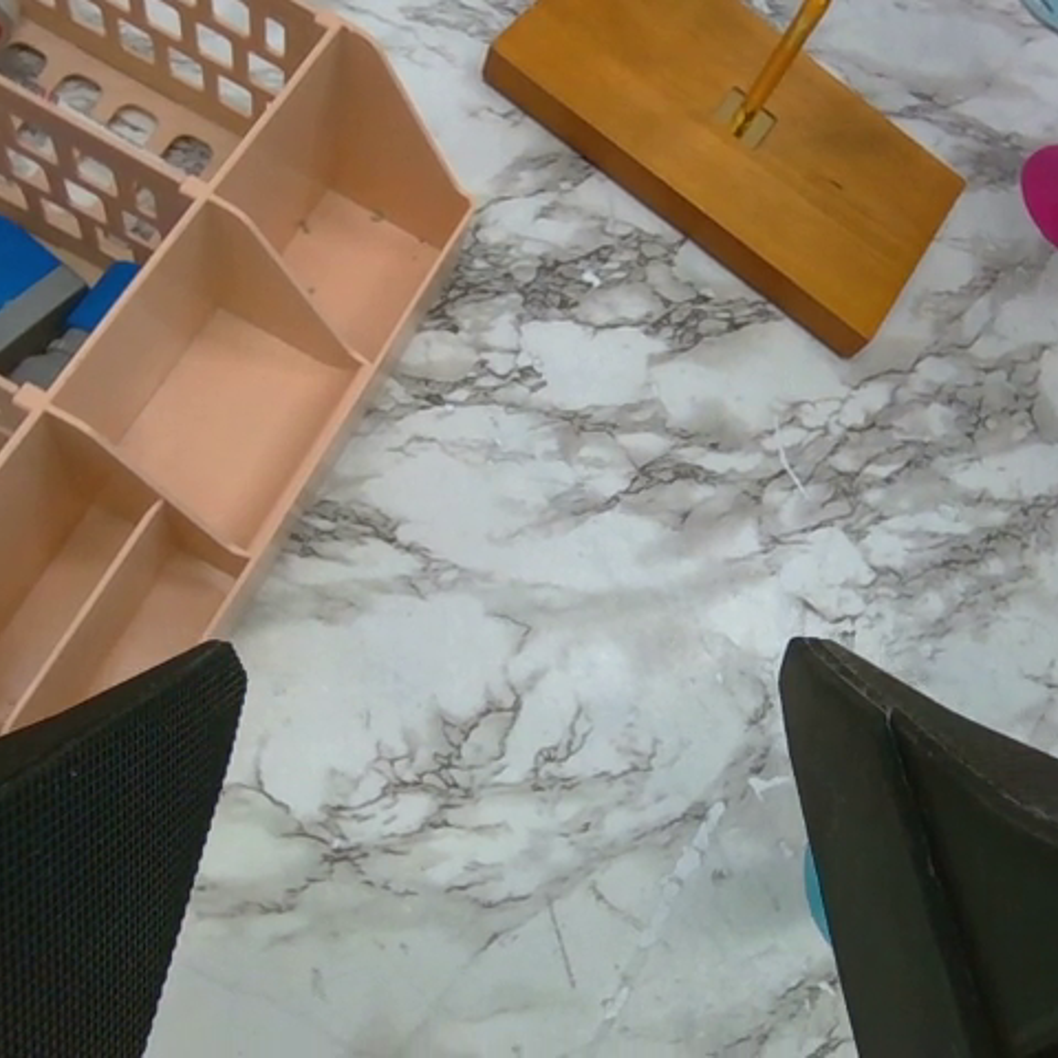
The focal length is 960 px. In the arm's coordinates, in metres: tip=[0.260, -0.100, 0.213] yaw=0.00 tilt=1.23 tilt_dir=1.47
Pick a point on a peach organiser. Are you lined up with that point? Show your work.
Peach organiser: at (76, 538)
Spot straight below the gripper: (373, 782)
Gap right in the picture: about -0.104 m
Gap up in the picture: about 0.074 m
Picture right, in the arm's axes = (cos(yaw), sin(yaw)) = (cos(0.00), sin(0.00)) = (1.000, 0.000)
Picture up, in the arm's axes = (-sin(yaw), cos(yaw)) = (0.000, 1.000)
Move = gap right * picture right + gap up * picture up = -0.104 * (1.000, 0.000) + 0.074 * (0.000, 1.000) = (-0.104, 0.074) m
New position = tip + move = (0.260, -0.100) + (-0.104, 0.074) = (0.156, -0.026) m
Distance to move = sqrt((-0.104)^2 + 0.074^2) = 0.128 m
Lined up (within 0.02 m)? 0.128 >= 0.02, so no
